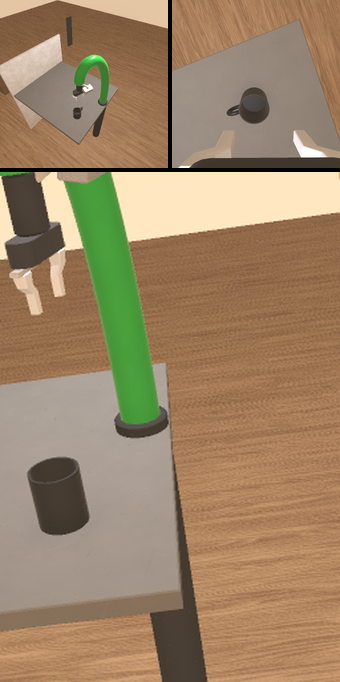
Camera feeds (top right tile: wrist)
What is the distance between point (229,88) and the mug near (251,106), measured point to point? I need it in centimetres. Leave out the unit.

8.0

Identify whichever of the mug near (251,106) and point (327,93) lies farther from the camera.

point (327,93)

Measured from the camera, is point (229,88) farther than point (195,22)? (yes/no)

No

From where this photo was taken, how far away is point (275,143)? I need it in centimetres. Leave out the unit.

49.7

